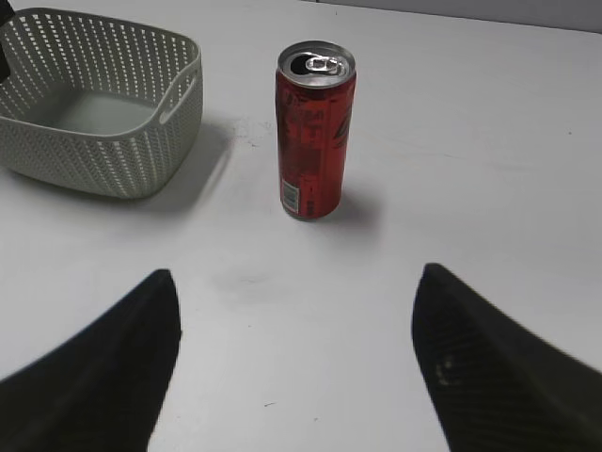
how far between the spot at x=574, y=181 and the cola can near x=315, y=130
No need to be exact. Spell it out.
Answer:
two hundred sixty-seven millimetres
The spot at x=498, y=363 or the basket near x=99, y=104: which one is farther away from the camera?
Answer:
the basket near x=99, y=104
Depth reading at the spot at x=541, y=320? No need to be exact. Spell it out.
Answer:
three hundred thirty-seven millimetres
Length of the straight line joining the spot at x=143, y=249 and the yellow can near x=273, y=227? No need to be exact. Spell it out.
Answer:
no yellow can in this image
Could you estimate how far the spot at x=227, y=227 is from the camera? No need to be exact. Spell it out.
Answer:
three hundred ninety millimetres
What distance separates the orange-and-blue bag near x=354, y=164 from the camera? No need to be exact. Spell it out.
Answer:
not visible
